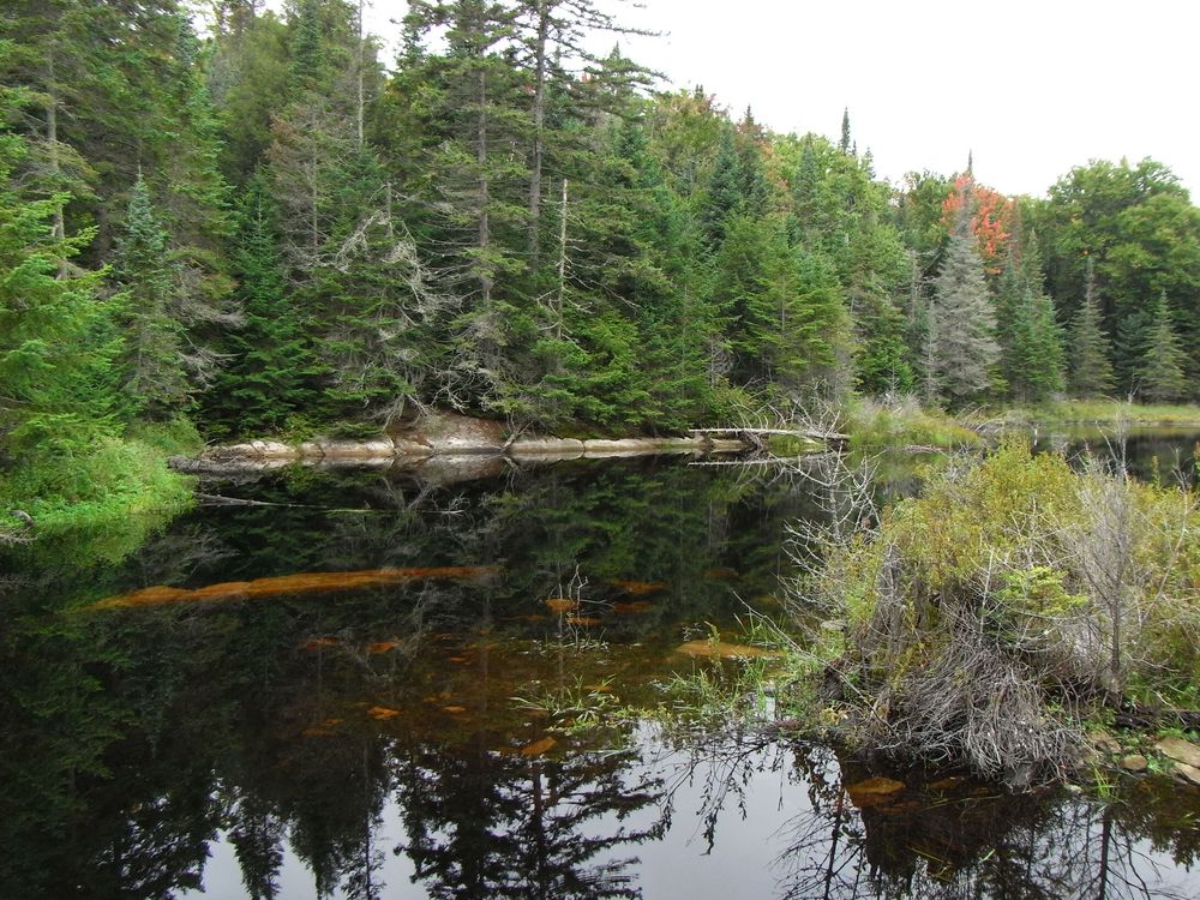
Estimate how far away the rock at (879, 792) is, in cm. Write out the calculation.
Edge pixels: (848, 794), (905, 786)
Actual size ≈ 39.5 cm
Size in pixels = √((905 - 848)² + (794 - 786)²) = 58 px
Focal length ≈ 770 px
Distance = focal length · actual size / size in pixels = 770 · 39.5 / 58 = 524.4 cm
